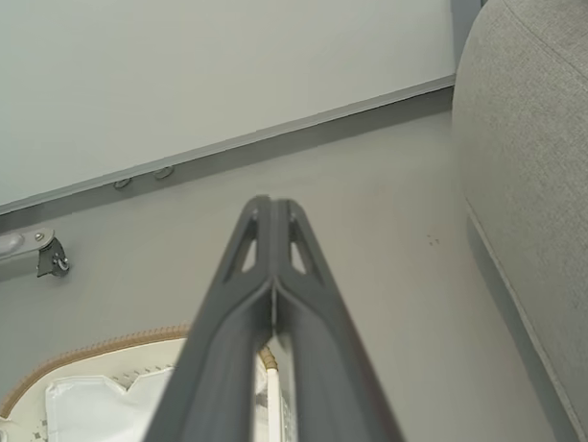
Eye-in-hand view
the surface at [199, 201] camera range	83.7 centimeters.
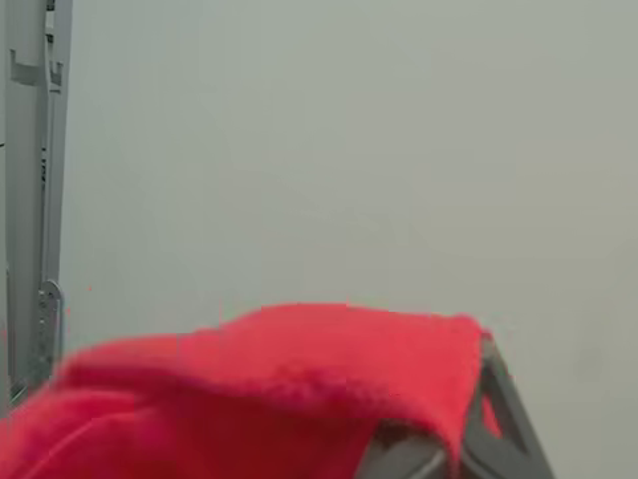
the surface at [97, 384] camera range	12.2 centimeters.
